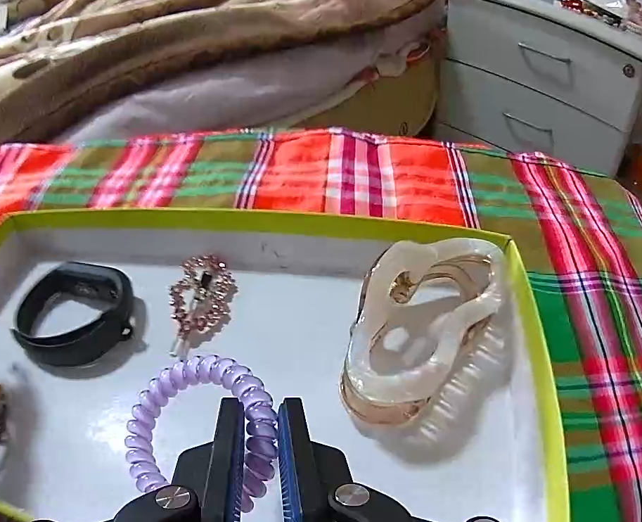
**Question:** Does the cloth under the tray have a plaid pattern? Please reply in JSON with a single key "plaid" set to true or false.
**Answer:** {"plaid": true}

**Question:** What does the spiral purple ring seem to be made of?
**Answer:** It seems to be made of shiny, flexible plastic.

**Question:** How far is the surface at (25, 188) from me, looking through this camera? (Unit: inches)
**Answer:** 10.6 inches

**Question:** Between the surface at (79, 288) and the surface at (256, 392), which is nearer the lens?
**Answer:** the surface at (256, 392)

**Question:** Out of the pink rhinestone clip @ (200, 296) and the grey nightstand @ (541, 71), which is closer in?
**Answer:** the pink rhinestone clip

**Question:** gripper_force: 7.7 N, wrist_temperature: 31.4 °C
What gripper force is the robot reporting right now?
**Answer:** 7.7 N

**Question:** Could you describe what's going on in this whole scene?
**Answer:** A gripper with two dark jaws reaches over a white tray with a yellow-green rim, which holds a few accessories such as a coiled purple hair tie, a black band, a sparkly pink piece and a white and gold claw clip. The tray rests on a brightly checked cloth. Behind it are some rumpled bedding and a pale grey cabinet with drawers.

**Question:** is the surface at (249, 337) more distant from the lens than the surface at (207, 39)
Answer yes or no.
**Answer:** no

